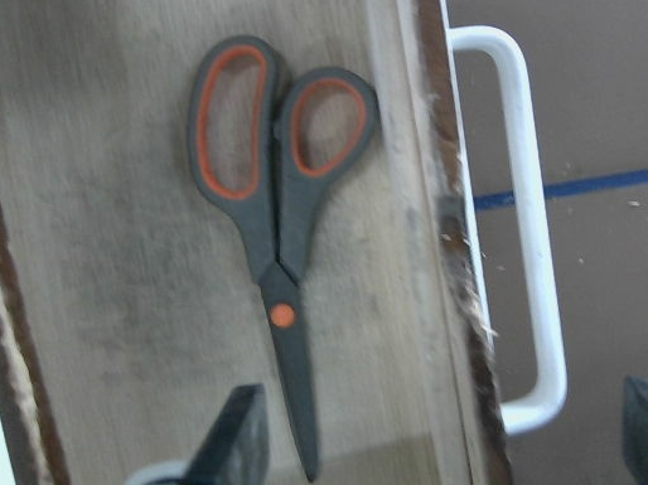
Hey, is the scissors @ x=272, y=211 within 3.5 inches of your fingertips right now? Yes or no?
no
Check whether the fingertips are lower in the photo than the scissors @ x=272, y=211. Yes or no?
yes
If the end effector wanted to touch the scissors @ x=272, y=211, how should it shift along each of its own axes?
2.6 inches left, 1.5 inches up and 3.5 inches forward
